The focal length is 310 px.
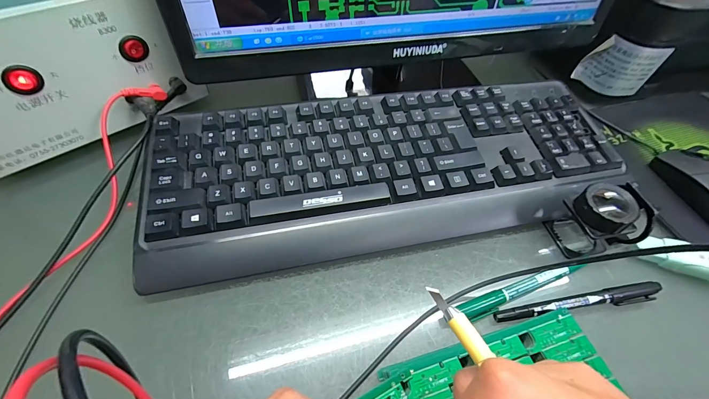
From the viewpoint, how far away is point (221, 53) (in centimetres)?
27.5

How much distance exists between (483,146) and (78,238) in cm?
35.8

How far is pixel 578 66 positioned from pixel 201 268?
487 mm

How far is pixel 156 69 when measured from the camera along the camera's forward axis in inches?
11.79

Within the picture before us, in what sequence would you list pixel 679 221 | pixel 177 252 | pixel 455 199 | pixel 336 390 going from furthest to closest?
pixel 679 221 > pixel 455 199 > pixel 177 252 > pixel 336 390

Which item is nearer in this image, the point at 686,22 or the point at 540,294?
the point at 540,294

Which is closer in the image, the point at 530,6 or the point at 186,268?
the point at 186,268

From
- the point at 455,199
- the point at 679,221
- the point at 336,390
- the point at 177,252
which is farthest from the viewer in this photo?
the point at 679,221

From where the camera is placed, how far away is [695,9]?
0.311m

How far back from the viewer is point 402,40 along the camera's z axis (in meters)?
0.306

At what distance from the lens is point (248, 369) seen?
20.4 centimetres

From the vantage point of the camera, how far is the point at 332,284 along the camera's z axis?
9.54 inches

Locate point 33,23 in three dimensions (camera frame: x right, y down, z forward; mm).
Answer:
(-229, -125, 224)

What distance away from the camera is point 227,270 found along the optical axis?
0.237 metres

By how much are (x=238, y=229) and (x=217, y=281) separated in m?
0.041

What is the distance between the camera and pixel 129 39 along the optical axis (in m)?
0.268

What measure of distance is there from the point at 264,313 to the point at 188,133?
16.8 cm

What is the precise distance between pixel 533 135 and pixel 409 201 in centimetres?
15.6

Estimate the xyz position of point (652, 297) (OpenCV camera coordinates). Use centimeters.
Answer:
(23.7, 7.8, 25.0)

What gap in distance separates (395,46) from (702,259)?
0.320 meters

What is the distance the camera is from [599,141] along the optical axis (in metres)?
0.316

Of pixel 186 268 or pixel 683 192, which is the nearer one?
pixel 186 268

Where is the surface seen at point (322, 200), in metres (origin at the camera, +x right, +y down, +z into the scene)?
(-0.025, 0.001, 0.250)
